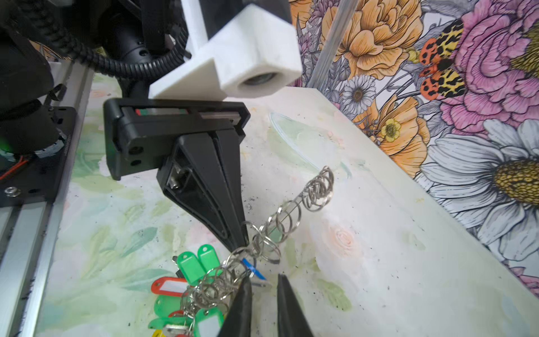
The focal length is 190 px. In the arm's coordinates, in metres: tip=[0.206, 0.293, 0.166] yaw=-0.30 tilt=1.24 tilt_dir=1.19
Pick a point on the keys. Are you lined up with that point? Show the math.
Keys: at (253, 269)
Where the gripper would land if it went straight down: (227, 333)
Error right in the image ≈ 0.001 m
Error up in the image ≈ 0.019 m
Image right, in the arm's axes = (cos(yaw), sin(yaw)) = (cos(-0.30), sin(-0.30)) = (0.955, -0.296)
Image up, in the arm's axes = (-sin(yaw), cos(yaw)) = (0.296, 0.955)
Move = error right × image right + error up × image up = 0.001 × (0.955, -0.296) + 0.019 × (0.296, 0.955) = (0.007, 0.018) m
Goal = tip + move = (0.206, 0.293) + (0.007, 0.018) = (0.213, 0.311) m
Length of the move = √(0.007² + 0.018²) = 0.019 m
Lined up (within 0.02 m)? 0.019 < 0.02, so yes
